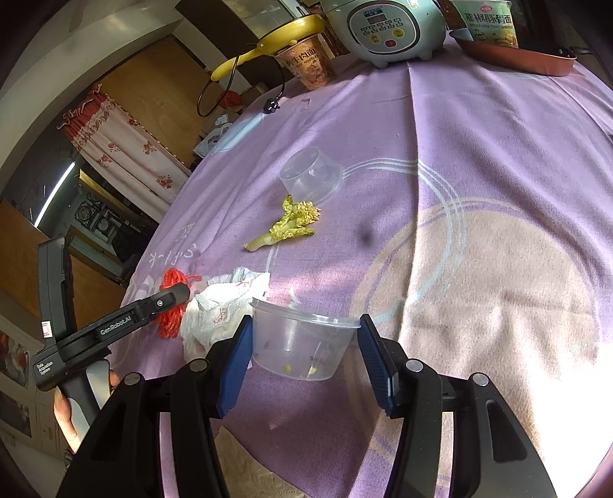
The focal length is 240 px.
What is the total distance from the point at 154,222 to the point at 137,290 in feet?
10.485

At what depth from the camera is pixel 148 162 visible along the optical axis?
1.398m

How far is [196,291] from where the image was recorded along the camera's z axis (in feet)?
0.766

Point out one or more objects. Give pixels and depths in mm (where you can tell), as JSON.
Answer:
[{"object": "clear cup", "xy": [303, 345]}, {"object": "tipped cup", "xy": [312, 174], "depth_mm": 183}]

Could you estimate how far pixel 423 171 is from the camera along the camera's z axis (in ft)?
0.497

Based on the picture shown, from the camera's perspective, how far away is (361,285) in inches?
5.40

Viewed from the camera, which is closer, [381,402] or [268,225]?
[381,402]

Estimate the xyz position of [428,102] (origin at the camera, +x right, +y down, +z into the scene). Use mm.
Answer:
(131, -173, 190)

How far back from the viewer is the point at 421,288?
0.116 meters

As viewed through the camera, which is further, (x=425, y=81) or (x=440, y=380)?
(x=425, y=81)

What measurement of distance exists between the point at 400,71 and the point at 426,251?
13.40 inches

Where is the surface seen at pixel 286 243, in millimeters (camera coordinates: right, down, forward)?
(-17, -15, 193)

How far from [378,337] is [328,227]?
0.102 meters

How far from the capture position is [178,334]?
0.214 meters

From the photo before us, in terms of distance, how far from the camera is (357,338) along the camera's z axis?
0.122 meters

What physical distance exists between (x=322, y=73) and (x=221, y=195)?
33.2 cm

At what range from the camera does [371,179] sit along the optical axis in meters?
0.178

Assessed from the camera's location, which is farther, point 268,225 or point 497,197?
point 268,225
